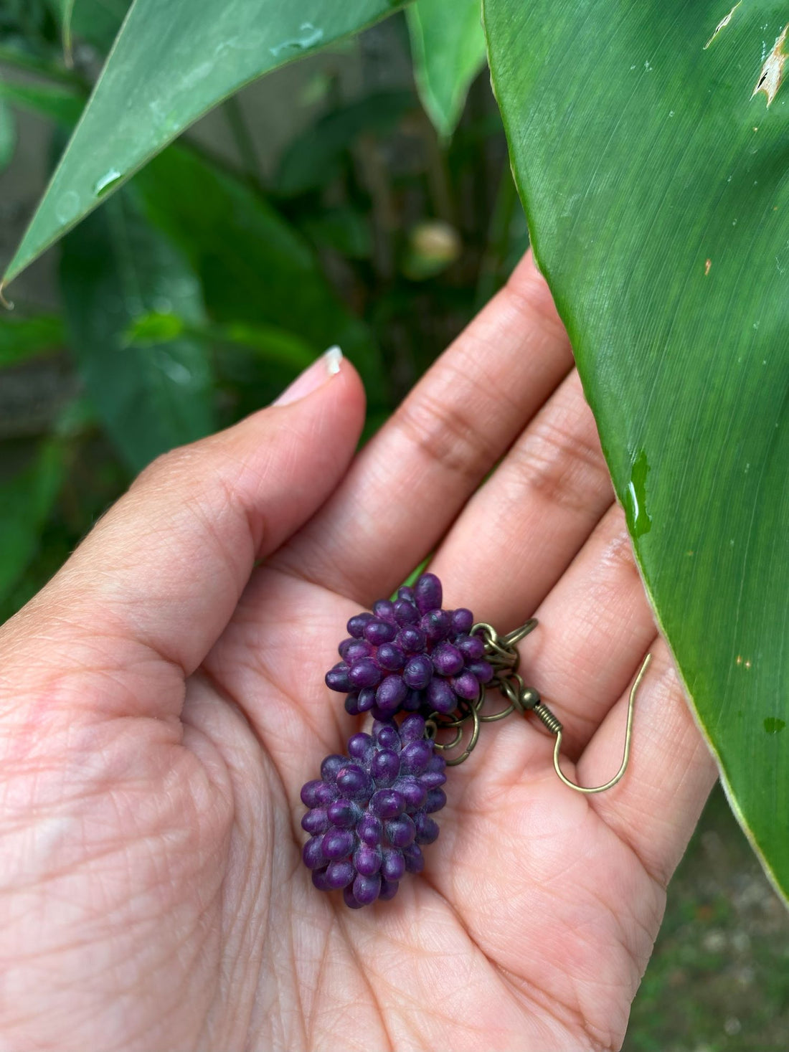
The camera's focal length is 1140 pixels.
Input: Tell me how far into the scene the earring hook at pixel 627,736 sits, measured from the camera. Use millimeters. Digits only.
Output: 191
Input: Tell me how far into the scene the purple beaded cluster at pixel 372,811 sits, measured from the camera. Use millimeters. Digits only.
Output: 171
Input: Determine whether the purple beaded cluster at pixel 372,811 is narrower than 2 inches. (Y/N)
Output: Y
